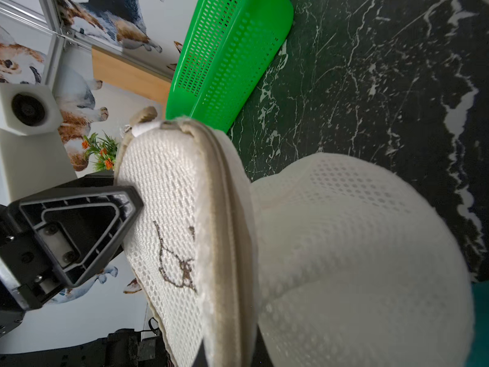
| fingertip plane to the green basket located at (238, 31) | 11 inches |
| the green basket alignment move from the gripper axis | right by 0 inches, up by 5 inches |
